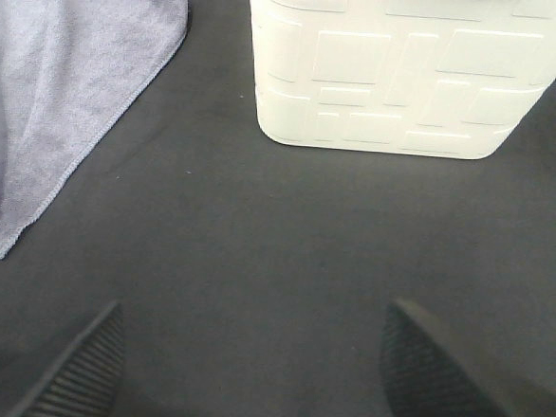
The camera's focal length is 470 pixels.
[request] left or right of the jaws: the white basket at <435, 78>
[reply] right
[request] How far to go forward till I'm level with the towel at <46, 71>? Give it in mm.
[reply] 393
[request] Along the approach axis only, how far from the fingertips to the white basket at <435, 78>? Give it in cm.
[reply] 24.4
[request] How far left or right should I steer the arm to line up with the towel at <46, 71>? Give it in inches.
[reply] left 7.7
